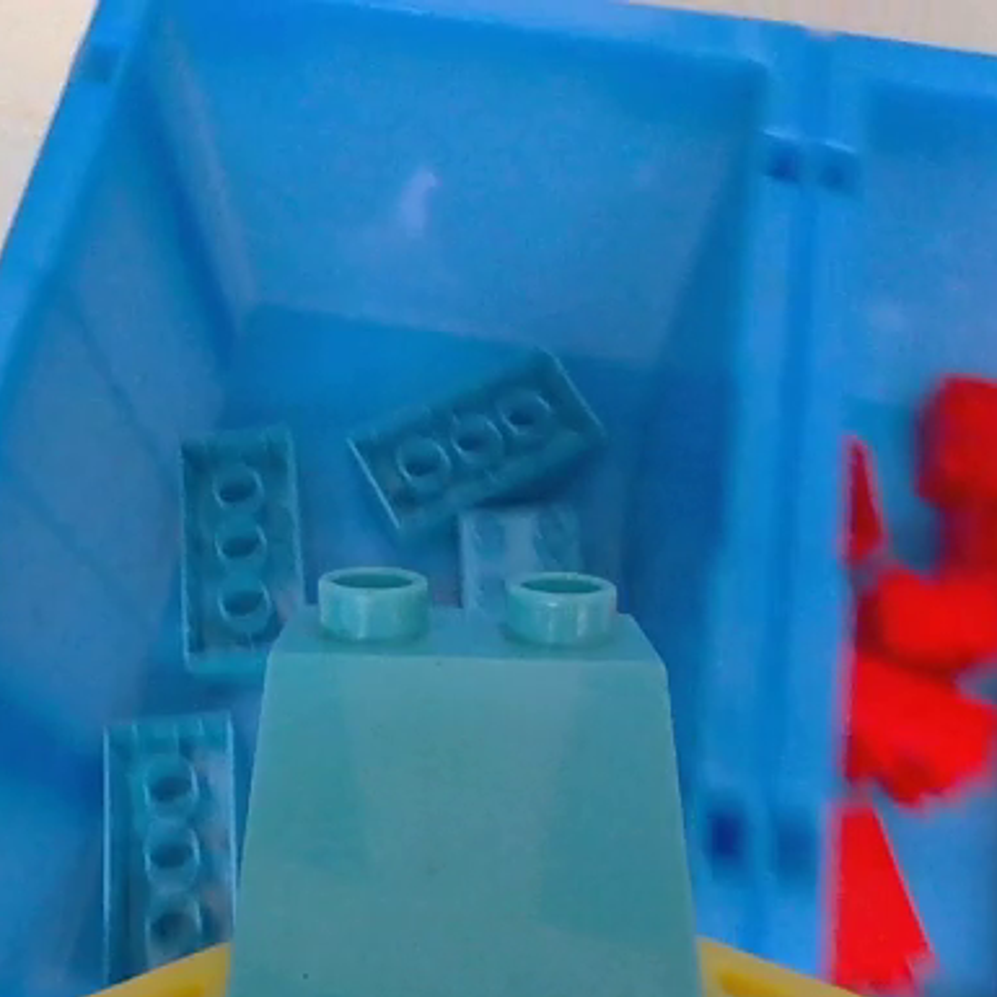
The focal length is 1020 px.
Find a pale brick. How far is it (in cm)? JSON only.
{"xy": [457, 855], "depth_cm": 7.3}
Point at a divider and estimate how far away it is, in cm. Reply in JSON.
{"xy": [785, 389], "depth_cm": 18.5}
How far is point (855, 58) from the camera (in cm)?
21.0
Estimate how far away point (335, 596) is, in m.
0.086
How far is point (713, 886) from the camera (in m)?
0.156
